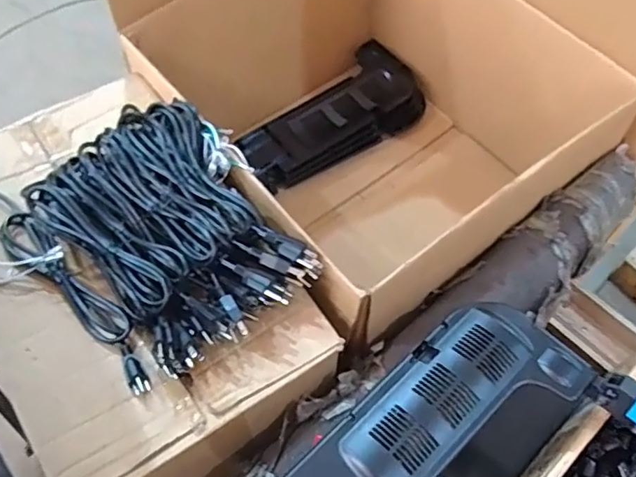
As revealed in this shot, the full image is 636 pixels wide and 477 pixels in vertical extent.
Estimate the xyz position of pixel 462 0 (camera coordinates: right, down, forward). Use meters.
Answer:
(0.244, -0.394, 1.016)

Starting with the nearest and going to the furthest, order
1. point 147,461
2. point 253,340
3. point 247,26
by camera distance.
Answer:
point 147,461
point 253,340
point 247,26

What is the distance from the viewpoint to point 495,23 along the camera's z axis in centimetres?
99.3

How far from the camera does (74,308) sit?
64.5 centimetres

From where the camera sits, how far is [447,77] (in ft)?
3.656

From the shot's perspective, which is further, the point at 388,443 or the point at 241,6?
the point at 241,6

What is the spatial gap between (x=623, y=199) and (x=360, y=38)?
1.983 feet

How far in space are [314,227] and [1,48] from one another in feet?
6.121

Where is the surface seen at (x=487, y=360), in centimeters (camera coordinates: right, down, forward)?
(19.3, 14.2, 61.7)

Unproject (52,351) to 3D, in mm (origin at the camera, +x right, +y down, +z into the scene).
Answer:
(-312, 135, 625)

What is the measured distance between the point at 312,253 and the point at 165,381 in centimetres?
22.3

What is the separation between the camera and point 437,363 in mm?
613

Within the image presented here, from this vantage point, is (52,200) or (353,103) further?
(353,103)

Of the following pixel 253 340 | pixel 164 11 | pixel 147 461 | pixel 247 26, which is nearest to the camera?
pixel 147 461

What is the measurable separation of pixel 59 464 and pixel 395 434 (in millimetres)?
356

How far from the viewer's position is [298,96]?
1.163 metres

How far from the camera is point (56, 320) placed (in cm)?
64.2

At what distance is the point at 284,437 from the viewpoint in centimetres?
62.3

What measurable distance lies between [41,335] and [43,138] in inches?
11.99

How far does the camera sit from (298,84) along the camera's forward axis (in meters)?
1.152

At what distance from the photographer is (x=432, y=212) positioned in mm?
1026

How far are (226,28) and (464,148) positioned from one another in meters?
0.482

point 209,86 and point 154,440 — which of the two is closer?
point 154,440
